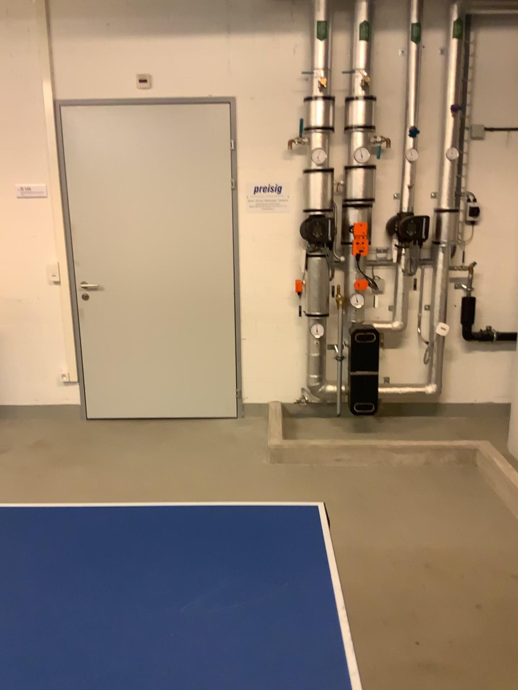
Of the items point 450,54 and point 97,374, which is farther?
point 97,374

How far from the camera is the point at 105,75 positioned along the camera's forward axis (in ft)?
12.4

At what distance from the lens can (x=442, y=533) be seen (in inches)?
106

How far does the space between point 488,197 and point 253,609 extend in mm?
3500

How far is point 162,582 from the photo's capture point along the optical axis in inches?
47.2

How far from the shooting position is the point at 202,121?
3820 millimetres

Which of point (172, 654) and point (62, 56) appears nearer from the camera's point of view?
point (172, 654)

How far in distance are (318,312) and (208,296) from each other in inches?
31.3

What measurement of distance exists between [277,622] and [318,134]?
10.6 ft

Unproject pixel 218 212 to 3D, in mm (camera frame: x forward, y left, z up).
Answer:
(3941, 271, 857)

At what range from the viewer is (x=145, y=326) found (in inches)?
163

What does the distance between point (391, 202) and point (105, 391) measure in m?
2.46

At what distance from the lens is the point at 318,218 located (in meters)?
3.78

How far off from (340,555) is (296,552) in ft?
4.46

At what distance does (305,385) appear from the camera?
4.27 meters

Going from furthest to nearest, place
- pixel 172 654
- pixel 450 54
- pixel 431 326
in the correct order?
pixel 431 326 → pixel 450 54 → pixel 172 654

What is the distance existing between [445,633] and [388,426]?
196cm

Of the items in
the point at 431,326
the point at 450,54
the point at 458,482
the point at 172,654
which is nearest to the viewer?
the point at 172,654

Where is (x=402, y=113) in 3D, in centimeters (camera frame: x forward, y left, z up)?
(380, -95, 149)

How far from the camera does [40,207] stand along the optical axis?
3.96 m

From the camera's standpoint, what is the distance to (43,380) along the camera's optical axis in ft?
14.0

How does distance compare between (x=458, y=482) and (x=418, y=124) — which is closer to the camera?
(x=458, y=482)

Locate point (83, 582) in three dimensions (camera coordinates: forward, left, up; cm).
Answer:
(120, 36, -51)
